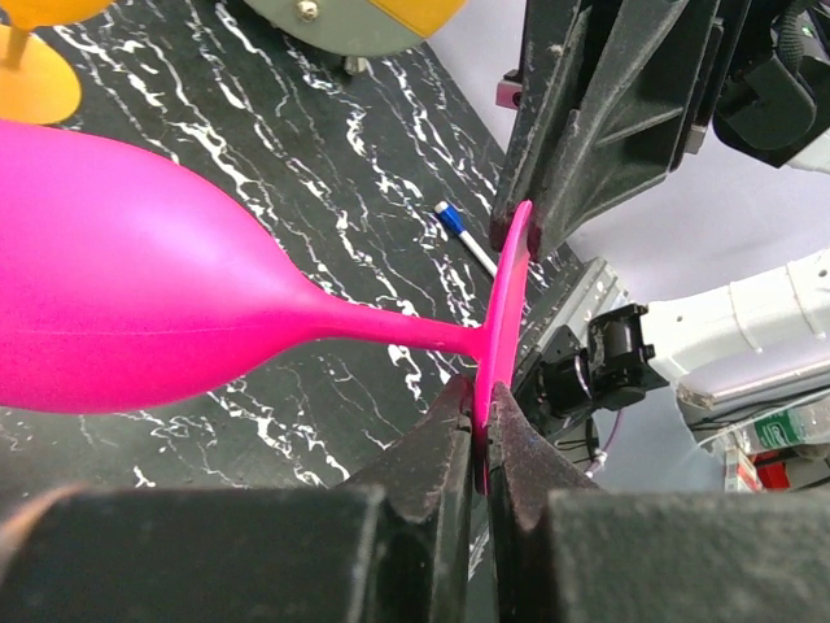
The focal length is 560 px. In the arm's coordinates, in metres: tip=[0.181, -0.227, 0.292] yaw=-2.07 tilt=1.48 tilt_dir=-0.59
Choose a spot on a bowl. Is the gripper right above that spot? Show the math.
Bowl: pixel (103, 313)
Spot straight below the gripper: (138, 533)
Error right in the image ≈ -0.081 m
Error up in the image ≈ 0.002 m
Image right, in the arm's axes = (cos(yaw), sin(yaw)) = (cos(-2.07), sin(-2.07)) = (-0.479, -0.878)
Image up, in the arm's axes = (-sin(yaw), cos(yaw)) = (0.878, -0.479)
Move = error right × image right + error up × image up = -0.081 × (-0.479, -0.878) + 0.002 × (0.878, -0.479) = (0.041, 0.070) m
Goal = tip + move = (0.181, -0.227) + (0.041, 0.070) = (0.222, -0.157) m
Distance to move = √(0.041² + 0.070²) = 0.081 m
Lined up (within 0.02 m)? 0.081 ≥ 0.02, so no
